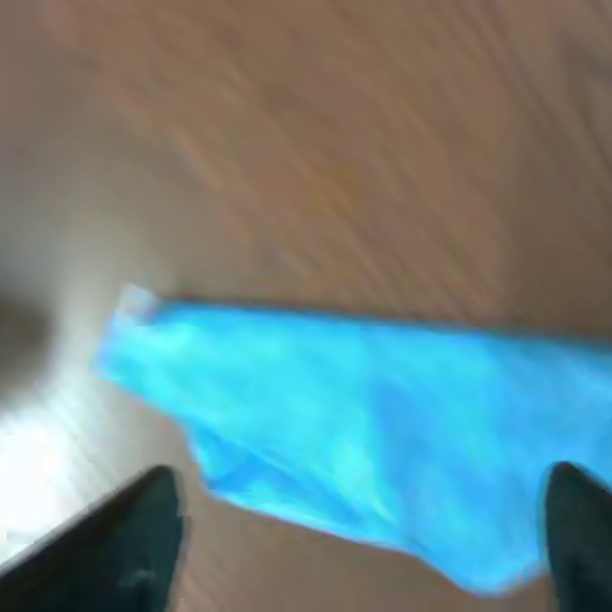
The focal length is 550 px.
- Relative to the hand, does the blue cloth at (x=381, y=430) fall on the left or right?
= right
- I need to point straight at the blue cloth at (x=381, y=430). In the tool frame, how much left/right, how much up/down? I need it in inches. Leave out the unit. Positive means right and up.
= (0.6, -5.6)
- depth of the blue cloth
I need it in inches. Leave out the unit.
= 13.5
